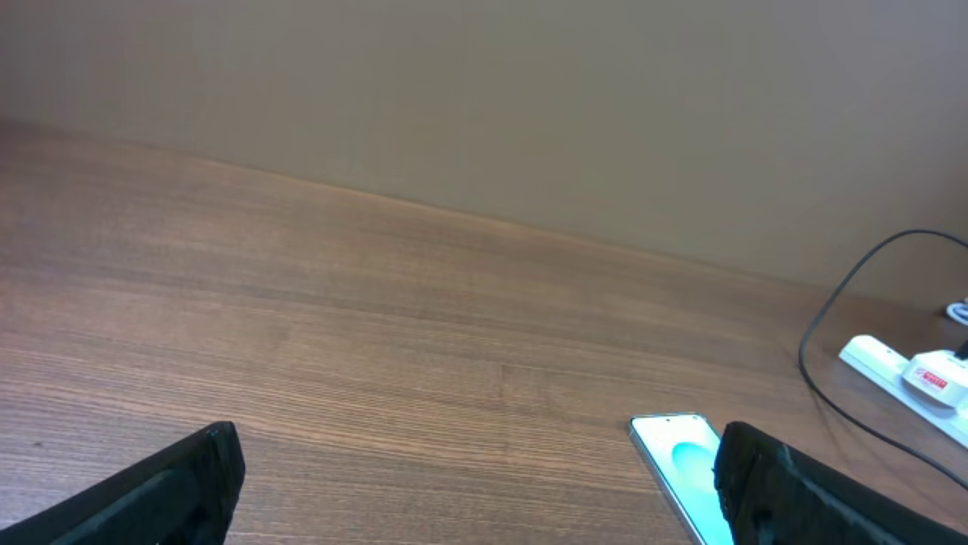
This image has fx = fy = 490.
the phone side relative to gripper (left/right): Right
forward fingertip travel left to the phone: 19.3cm
